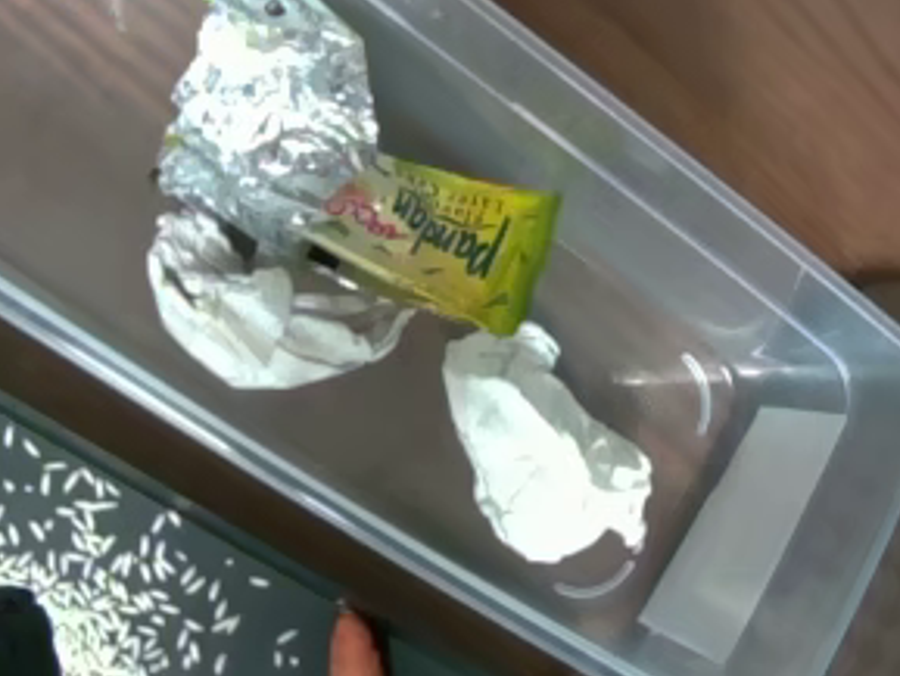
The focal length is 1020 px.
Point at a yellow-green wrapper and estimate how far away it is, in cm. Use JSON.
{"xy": [434, 232], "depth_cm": 32.2}
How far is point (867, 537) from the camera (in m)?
0.30
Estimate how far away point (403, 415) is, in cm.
34.8
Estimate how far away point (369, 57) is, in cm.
31.9
